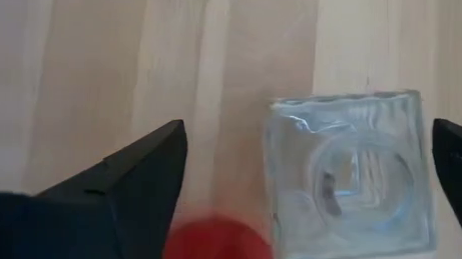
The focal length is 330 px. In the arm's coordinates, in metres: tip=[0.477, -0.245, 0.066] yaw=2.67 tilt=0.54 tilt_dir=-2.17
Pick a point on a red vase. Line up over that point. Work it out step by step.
Red vase: pixel (212, 244)
Where the gripper would land: (286, 143)
Offset right in the image: about -0.037 m
Offset up in the image: about -0.049 m
Image right, in the arm's axes = (cos(yaw), sin(yaw)) = (cos(2.67), sin(2.67)) = (-0.891, 0.454)
Image up, in the arm's axes = (-sin(yaw), cos(yaw)) = (-0.454, -0.891)
Move = offset right * image right + offset up * image up = -0.037 * (-0.891, 0.454) + (-0.049) * (-0.454, -0.891) = (0.055, 0.027) m
Target = tip + move = (0.477, -0.245) + (0.055, 0.027) = (0.532, -0.218) m
Distance to move = sqrt(0.055^2 + 0.027^2) = 0.061 m
Lined up to begin with (within 0.02 m)? 0.061 >= 0.02, so no
